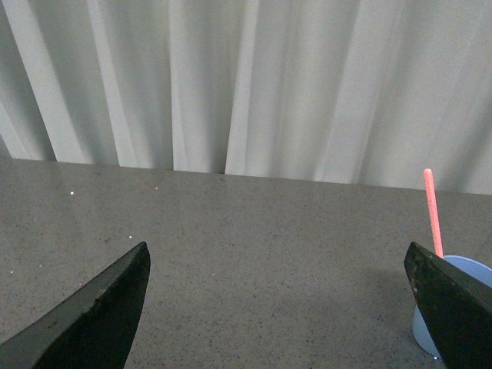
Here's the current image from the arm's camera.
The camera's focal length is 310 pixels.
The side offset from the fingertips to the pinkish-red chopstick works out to 17.4 cm to the right.
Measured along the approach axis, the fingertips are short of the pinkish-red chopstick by 14.7 cm.
